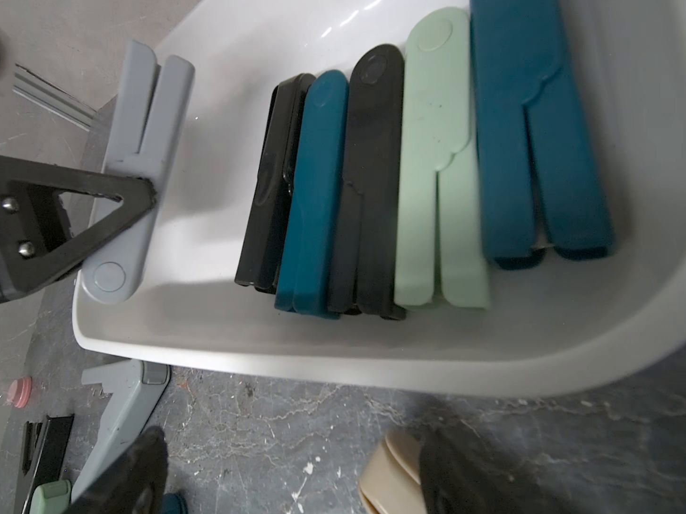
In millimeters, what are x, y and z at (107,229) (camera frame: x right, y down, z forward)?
(-122, -13, 149)

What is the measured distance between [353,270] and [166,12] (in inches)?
19.18

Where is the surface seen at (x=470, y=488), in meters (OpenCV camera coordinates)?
(0.027, 0.047, 0.074)

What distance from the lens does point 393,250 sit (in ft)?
0.51

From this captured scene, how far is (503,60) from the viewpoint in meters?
0.15

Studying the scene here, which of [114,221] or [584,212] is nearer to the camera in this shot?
[584,212]

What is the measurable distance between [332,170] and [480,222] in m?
0.08

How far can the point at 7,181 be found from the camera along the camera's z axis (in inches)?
4.82

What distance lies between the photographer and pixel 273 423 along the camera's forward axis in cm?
19.7

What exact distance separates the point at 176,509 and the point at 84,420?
0.20 meters

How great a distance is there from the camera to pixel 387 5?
0.22 meters

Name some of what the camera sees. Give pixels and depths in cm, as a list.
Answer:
- beige plier (390,477): 12.9 cm
- dark teal plier (314,187): 18.4 cm
- black plier (272,183): 19.7 cm
- mint green plier (434,158): 15.5 cm

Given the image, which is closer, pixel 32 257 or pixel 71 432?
pixel 32 257

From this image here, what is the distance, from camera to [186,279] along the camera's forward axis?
0.27 metres

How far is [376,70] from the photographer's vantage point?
18.3cm

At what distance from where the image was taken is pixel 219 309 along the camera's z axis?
0.24 metres

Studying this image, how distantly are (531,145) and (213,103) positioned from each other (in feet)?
0.91

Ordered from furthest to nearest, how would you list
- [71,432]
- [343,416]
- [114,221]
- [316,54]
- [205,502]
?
[71,432]
[316,54]
[205,502]
[343,416]
[114,221]
